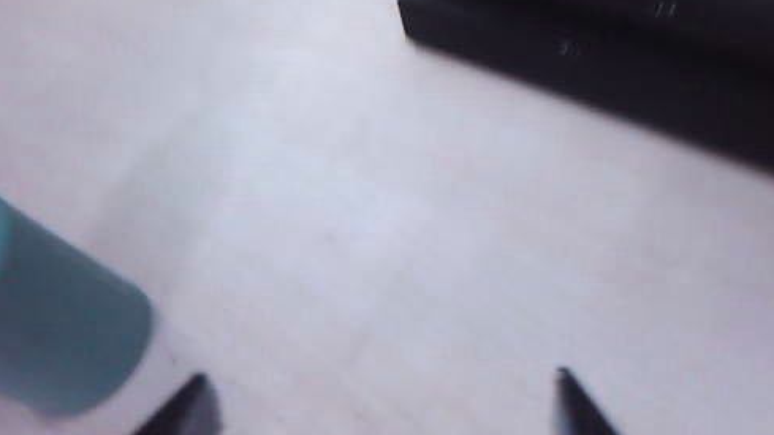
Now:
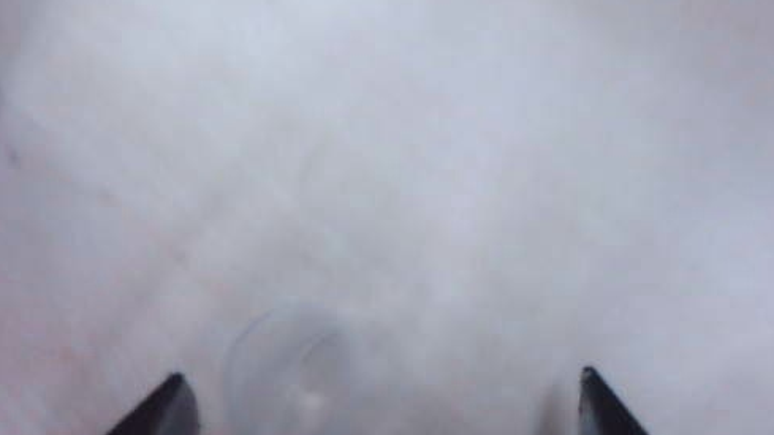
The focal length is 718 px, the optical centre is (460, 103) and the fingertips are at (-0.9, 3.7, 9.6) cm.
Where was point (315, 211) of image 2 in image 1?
[361, 382]
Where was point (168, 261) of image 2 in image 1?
[271, 421]
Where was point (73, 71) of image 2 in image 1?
[208, 299]
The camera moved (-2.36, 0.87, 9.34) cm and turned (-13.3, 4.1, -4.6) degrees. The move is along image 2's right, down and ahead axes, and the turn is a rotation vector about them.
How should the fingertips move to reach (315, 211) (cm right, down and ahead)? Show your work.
Match in image 1: (361, 382)
Lens distortion: small
With the camera's turn undone = (361, 382) rotated by (13.3, -4.1, 4.6) degrees = (301, 195)
Disparity in y = 195 - 211 = -16 px
Pixels from centre = 195 - 103 = 92 px
Depth = (focal length × move down - pixels from centre × move ahead) / disparity = (718 × 0.87 - 92 × 9.34) / (-16) = (624.66 - 859.28) / (-16) = -234.62 / (-16) = 14.7 cm
Right of the camera = (x - centre x) × depth / focal length = (315 - 460) × 14.7 / 718 = -3.0 cm
Down from the camera = (y - centre y) × depth / focal length = (211 - 103) × 14.7 / 718 = 2.2 cm
From the fingertips = (right, down, depth) - fingertips = (-3.0, 2.2, 14.7) - (-0.9, 3.7, 9.6) = (-2.1, -1.5, 5.1) cm
Between the fingers? no
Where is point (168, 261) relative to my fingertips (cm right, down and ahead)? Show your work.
Match in image 1: (271, 421)
Lens distortion: small
With the camera's turn undone = (271, 421) rotated by (13.3, -4.1, 4.6) degrees = (212, 225)
Disparity in x = 212 - 168 = 44 px
Pixels from centre = 212 - 460 = -248 px
Depth = (focal length × move right - pixels from centre × move ahead) / disparity = (718 × (-2.36) - (-248) × 9.34) / 44 = (-1694.48 - (-2316.32)) / 44 = 621.84 / 44 = 14.1 cm
Right of the camera = (x - centre x) × depth / focal length = (168 - 460) × 14.1 / 718 = -5.7 cm
Down from the camera = (y - centre y) × depth / focal length = (261 - 103) × 14.1 / 718 = 3.1 cm
From the fingertips = (right, down, depth) - fingertips = (-5.7, 3.1, 14.1) - (-0.9, 3.7, 9.6) = (-4.8, -0.6, 4.5) cm
Between the fingers? no
